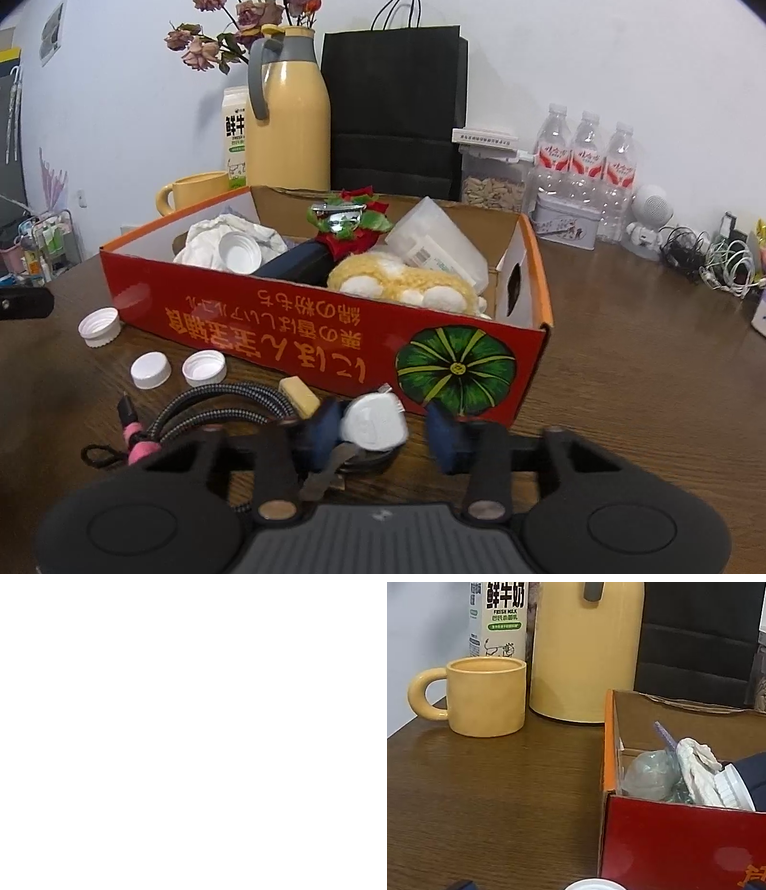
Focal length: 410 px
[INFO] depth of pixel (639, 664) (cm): 64
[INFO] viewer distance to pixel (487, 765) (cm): 41
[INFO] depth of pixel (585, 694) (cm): 52
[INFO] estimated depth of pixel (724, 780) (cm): 28
